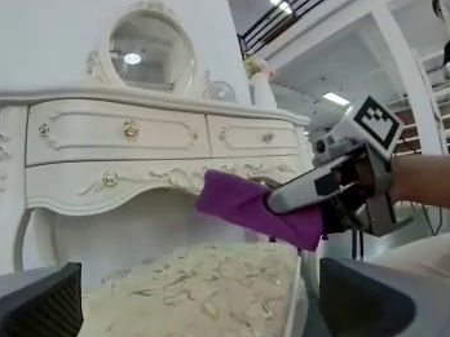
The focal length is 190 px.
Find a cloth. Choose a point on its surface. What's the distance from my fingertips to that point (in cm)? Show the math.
Where the fingertips would meet: pixel (217, 261), depth ≈ 11.0 cm
Cloth: pixel (232, 198), depth ≈ 19.9 cm
Ahead = object depth − fingertip depth = 19.9 − 11.0 = 8.9 cm
Right of the fingertips ≈ 2.1 cm
Down from the fingertips ≈ -2.6 cm
Distance = √(ahead² + right² + down²) = √(8.9² + 2.1² + (-2.6)²) = 9.5 cm
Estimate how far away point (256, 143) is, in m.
0.572
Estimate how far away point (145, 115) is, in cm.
40.9
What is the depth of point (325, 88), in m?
4.074
